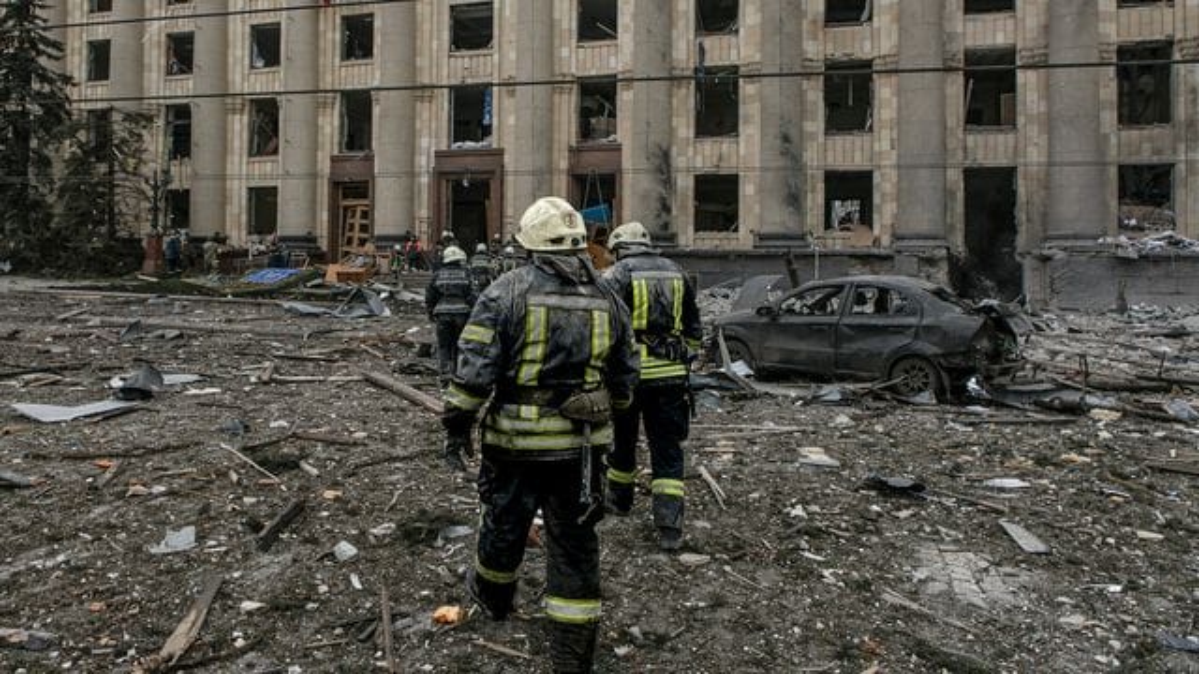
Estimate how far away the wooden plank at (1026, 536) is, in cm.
514.8
